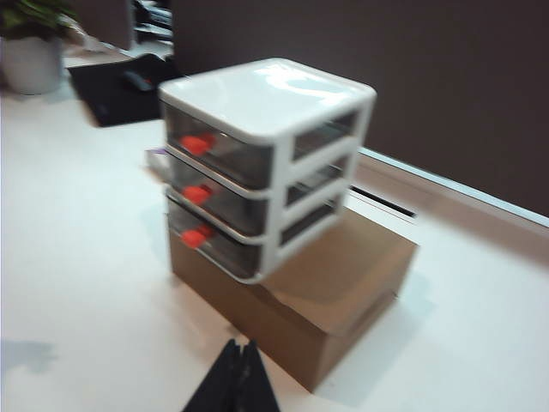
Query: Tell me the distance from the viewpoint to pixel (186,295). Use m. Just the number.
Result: 0.464
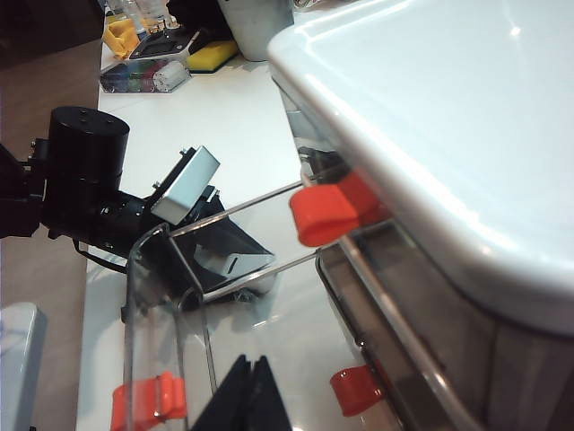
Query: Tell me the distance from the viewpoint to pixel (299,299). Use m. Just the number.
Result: 0.364
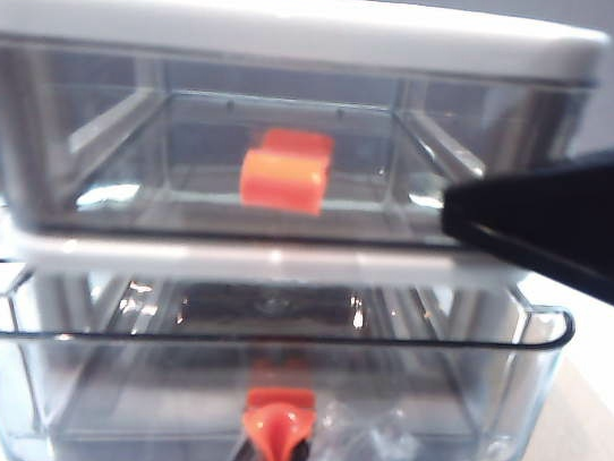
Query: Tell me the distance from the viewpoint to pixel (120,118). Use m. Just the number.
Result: 0.104
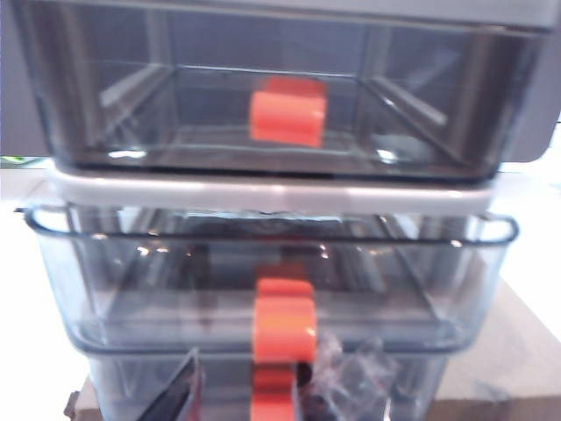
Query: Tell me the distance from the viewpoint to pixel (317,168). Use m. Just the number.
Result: 0.106
